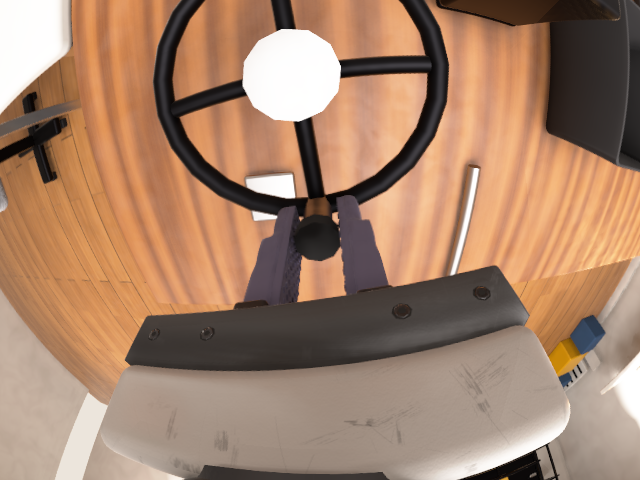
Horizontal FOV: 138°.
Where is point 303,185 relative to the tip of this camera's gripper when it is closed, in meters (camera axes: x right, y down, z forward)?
(-0.018, -0.046, 0.133)

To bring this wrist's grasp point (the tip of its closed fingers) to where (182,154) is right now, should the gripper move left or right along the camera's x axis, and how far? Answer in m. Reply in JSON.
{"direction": "left", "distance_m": 0.077}

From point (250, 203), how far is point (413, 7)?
0.139 metres

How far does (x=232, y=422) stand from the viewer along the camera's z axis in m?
0.042

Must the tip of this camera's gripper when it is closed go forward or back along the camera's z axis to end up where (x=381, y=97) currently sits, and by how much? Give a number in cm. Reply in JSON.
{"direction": "forward", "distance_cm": 7.9}

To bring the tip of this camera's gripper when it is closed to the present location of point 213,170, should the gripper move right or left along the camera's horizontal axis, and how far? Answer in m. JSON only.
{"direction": "left", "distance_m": 0.061}

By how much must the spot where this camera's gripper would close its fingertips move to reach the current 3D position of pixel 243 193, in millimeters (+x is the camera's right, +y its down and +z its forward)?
(-43, -13, -6)

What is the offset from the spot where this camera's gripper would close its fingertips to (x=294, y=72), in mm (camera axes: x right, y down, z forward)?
(-11, -59, -53)

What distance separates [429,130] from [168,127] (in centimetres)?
14.1

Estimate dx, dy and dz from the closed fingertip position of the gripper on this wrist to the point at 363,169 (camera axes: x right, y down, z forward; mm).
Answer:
(46, -61, 122)

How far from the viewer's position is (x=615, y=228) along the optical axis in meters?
0.302

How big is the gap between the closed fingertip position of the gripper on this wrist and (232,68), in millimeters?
188

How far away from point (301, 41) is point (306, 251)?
3.80 inches

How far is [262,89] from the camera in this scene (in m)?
0.103

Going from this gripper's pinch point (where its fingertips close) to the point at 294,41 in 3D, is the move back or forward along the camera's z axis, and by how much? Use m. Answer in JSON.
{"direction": "back", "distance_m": 0.061}

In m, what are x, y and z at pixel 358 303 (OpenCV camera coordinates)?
(0.009, 0.015, 0.063)

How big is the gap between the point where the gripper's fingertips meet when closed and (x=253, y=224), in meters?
0.178

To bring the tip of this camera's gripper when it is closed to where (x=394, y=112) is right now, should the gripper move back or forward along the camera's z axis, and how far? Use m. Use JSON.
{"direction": "forward", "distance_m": 0.087}

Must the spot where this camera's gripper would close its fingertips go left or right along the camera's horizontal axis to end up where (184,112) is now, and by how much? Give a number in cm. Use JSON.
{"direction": "left", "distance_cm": 7.3}

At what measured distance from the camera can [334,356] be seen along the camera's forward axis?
2.07 inches
